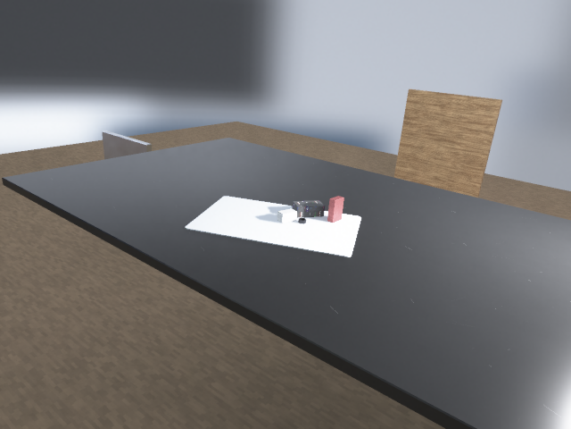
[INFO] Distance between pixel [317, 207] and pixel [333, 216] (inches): 2.3 inches
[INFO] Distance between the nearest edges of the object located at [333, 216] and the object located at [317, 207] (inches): 1.1 inches
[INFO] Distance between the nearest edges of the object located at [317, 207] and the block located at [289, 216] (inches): 0.5 inches
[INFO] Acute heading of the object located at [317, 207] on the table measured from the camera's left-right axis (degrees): 16 degrees
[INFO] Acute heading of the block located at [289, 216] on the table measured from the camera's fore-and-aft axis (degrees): 54 degrees
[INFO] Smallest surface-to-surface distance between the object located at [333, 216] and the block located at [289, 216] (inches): 3.5 inches
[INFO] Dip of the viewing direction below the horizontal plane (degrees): 22 degrees
